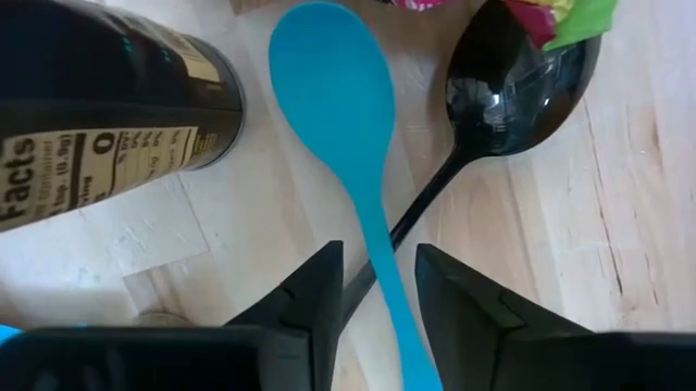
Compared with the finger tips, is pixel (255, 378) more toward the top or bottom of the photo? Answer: bottom
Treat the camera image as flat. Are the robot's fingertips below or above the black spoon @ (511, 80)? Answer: below
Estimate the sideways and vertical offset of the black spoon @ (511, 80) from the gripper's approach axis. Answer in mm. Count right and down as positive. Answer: 39, -51
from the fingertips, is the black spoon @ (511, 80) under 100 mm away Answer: yep
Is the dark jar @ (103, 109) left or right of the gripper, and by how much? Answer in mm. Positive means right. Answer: -58
